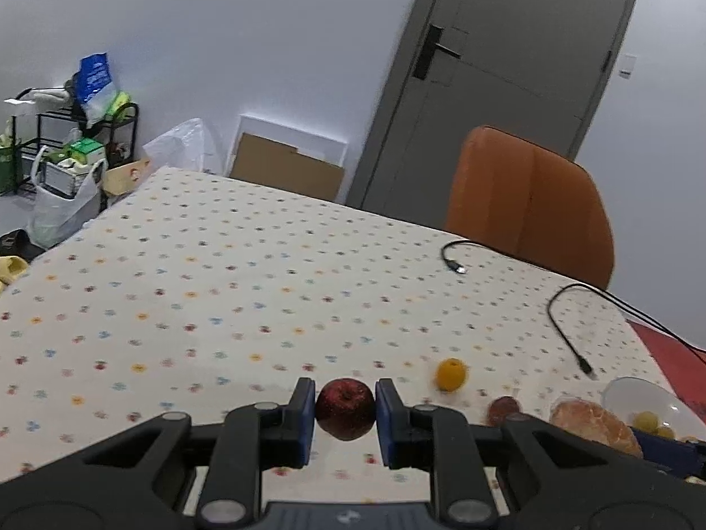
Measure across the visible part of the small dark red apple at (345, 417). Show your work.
Actual size ≈ 2.2 cm
Edges: (345, 378), (345, 440)
Size in the image = 440 - 378 = 62 px
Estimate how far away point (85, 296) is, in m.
0.273
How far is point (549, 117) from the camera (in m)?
1.543
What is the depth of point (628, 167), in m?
1.256
